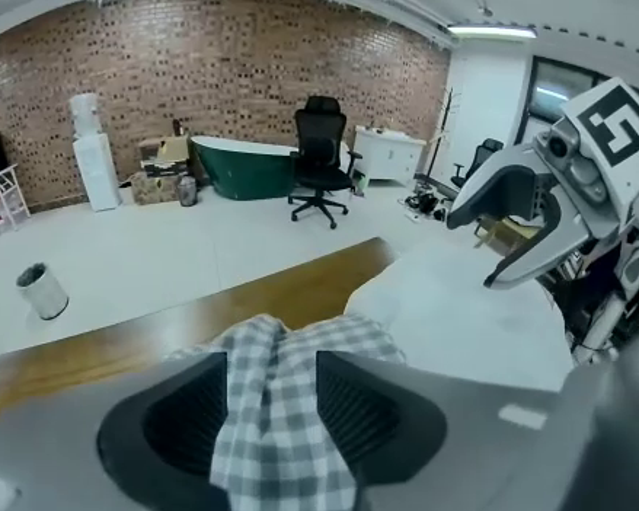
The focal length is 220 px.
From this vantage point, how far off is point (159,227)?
approximately 1.81m
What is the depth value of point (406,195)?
approximately 3.61m
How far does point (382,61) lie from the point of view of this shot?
approximately 2.93m
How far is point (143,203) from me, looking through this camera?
approximately 2.10m
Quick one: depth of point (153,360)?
approximately 0.29m
